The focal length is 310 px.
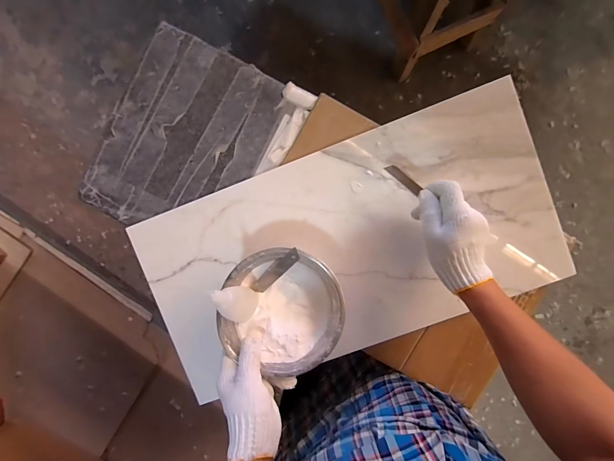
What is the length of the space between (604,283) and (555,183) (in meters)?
0.44

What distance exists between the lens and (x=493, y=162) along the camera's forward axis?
45.2cm

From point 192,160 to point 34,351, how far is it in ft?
3.47

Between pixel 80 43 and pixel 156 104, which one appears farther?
pixel 80 43

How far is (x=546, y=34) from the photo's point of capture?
1136 mm

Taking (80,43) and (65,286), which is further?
(80,43)

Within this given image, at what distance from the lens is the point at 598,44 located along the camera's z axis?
1141mm

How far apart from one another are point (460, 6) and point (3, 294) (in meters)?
1.81

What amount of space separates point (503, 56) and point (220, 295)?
132.0cm

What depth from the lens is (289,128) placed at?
0.48 metres

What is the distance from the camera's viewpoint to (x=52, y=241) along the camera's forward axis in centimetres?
116.7

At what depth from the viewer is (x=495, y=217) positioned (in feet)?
1.51

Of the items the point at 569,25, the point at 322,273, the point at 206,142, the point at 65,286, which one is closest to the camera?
the point at 322,273

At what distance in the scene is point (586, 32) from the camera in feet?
3.74

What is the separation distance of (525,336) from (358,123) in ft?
1.15

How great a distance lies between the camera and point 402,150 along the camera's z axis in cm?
45.8

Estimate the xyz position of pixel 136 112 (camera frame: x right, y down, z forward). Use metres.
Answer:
(-0.266, -0.185, 0.487)

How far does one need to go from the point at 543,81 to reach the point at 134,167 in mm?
1394

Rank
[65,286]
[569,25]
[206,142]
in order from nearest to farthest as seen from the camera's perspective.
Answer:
[206,142], [65,286], [569,25]

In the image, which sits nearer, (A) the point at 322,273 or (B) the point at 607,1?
(A) the point at 322,273

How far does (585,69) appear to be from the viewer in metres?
1.15

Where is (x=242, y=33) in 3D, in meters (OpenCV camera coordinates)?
(-0.243, -0.740, 1.173)

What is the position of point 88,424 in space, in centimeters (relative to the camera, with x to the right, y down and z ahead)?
(-73.5, 65.2, 104.8)
